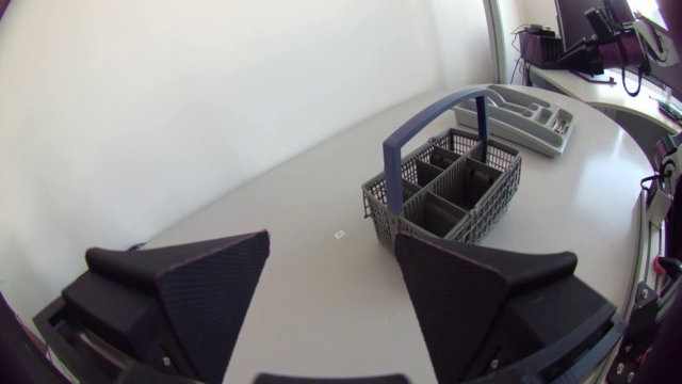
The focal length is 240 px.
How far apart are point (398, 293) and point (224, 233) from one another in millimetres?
422

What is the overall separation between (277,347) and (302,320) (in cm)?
5.7

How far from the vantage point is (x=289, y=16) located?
59.2cm

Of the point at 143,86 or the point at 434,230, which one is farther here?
the point at 143,86

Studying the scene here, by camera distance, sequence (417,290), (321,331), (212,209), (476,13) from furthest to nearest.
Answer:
1. (476,13)
2. (212,209)
3. (321,331)
4. (417,290)

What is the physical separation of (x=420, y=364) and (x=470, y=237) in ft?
0.558

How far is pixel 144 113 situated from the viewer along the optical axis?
49.6 centimetres

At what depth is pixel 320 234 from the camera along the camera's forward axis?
1.476ft

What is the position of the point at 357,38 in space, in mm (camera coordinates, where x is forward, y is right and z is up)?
(719, 89, 453)

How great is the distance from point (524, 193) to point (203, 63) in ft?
2.658

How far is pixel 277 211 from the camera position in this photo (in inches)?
21.54

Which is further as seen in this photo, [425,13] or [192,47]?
[425,13]

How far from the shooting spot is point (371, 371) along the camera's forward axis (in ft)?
0.717

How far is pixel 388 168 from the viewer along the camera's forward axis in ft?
0.842

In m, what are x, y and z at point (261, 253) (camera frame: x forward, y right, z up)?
(0.089, -0.027, -0.031)

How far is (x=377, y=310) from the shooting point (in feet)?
0.952

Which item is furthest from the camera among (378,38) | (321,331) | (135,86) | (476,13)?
(476,13)

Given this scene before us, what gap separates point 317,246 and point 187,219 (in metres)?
0.471

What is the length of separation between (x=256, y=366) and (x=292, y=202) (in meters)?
0.374

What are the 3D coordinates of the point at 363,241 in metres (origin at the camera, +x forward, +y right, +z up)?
(0.405, 0.057, -0.117)

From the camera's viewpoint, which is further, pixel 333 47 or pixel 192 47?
pixel 333 47

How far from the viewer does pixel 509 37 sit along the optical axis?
97.8cm

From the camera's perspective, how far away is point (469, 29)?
3.135ft
